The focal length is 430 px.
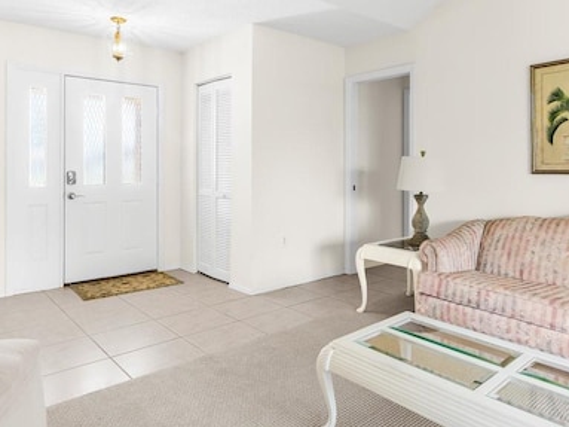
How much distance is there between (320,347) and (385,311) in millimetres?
892

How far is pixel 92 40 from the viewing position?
450 centimetres

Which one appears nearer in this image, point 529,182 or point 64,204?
point 529,182

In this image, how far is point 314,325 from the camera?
11.0 feet

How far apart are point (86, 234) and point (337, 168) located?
8.89ft

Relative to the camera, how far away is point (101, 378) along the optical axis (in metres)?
2.66

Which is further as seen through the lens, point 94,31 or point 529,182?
point 94,31

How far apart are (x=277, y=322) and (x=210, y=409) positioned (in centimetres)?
123

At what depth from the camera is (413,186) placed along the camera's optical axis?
349 cm

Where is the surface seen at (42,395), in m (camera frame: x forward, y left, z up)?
(1.98, 1.00, -0.75)

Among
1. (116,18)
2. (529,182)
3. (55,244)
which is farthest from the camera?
(55,244)

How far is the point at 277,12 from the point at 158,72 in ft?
6.12

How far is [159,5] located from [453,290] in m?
3.19

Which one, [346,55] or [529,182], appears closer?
[529,182]

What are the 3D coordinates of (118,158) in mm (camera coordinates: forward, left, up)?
(4805, 1776, 611)

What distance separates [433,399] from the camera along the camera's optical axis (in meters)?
1.57

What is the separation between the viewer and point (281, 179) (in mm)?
4293

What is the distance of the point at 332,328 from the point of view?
329cm

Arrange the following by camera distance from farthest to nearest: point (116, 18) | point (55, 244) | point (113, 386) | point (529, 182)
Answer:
point (55, 244) > point (116, 18) > point (529, 182) > point (113, 386)

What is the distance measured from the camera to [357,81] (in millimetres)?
4587

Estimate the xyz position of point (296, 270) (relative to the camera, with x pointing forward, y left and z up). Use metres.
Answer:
(4.49, -0.14, -0.56)

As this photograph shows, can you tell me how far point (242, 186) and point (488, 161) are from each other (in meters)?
2.22

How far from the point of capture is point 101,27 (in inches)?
164
